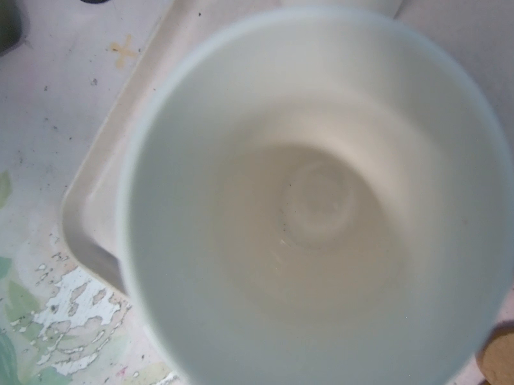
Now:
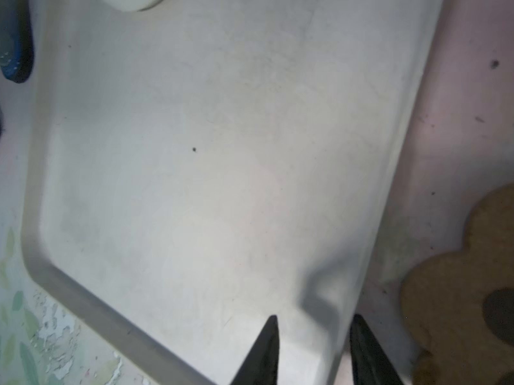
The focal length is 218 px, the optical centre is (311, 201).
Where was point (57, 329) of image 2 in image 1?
[75, 317]
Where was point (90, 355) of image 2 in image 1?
[132, 352]
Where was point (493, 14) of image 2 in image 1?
out of view
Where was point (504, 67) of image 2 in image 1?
out of view
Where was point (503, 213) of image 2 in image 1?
out of view
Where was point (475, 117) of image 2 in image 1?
out of view
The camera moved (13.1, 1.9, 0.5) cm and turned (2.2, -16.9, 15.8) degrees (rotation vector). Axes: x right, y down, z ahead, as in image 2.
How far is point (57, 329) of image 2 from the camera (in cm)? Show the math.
Match in image 1: (75, 317)
Lens distortion: small, but non-square pixels can throw off triangulation
Estimated depth ~ 18.9 cm
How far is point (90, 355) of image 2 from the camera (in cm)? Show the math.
Match in image 1: (132, 352)
Lens distortion: small, but non-square pixels can throw off triangulation
Estimated depth ~ 17.3 cm
